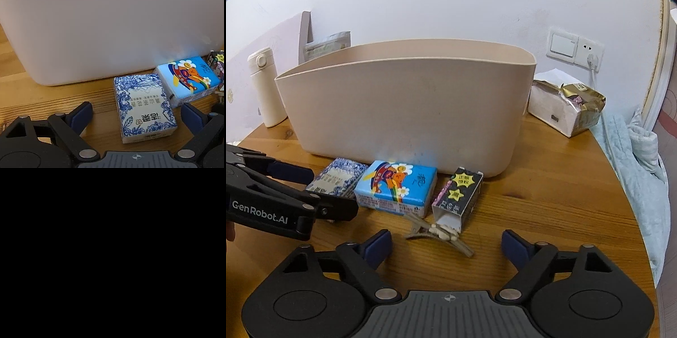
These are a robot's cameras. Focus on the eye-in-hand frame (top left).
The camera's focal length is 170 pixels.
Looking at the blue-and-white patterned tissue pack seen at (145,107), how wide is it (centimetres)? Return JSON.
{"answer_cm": 4.8}

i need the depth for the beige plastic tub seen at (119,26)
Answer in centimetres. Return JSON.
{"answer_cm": 12.6}

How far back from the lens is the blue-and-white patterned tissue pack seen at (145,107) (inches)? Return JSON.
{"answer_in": 5.8}

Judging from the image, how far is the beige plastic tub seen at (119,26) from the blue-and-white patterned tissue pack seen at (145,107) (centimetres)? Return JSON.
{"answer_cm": 7.3}

